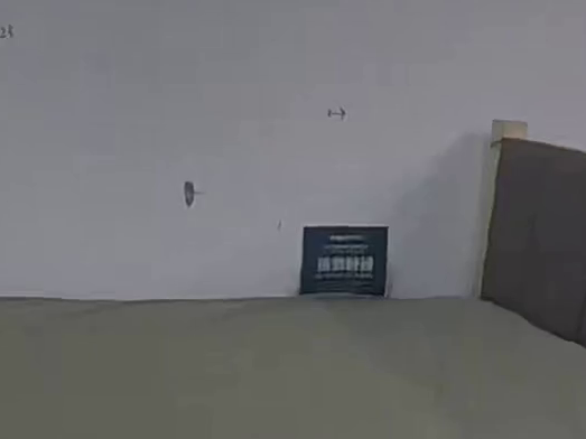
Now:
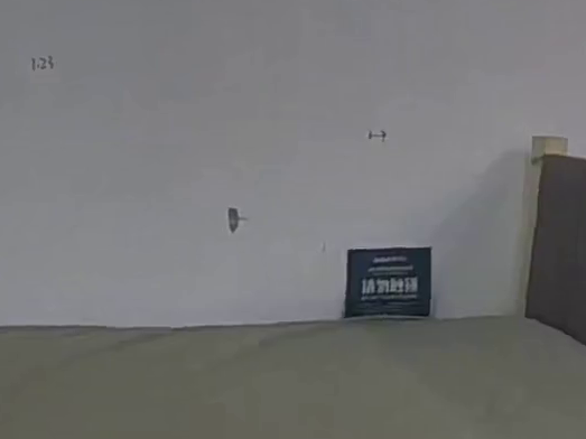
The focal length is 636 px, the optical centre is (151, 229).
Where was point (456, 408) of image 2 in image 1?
[411, 386]
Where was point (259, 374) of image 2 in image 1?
[214, 349]
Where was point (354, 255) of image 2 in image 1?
[310, 233]
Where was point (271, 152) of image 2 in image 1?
[231, 129]
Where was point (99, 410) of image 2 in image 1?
[53, 382]
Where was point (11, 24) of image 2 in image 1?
out of view
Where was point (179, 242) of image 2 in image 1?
[137, 217]
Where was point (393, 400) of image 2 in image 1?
[348, 377]
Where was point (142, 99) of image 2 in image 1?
[103, 72]
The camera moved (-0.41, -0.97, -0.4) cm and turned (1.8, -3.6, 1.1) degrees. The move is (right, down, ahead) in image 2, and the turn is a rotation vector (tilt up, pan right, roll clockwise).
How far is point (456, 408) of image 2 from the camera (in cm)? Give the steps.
Same point in image 1: (411, 386)
Lens distortion: too large to triangulate
Estimated depth ≈ 74.1 cm
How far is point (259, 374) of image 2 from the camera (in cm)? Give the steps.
Same point in image 1: (214, 349)
Lens distortion: small
Without the rotation = (214, 349) rotated by (-1.8, 3.6, -1.1) degrees = (258, 369)
Shift in y = 369 - 374 = -5 px, too small to triangulate
Estimated depth ≈ 89.4 cm
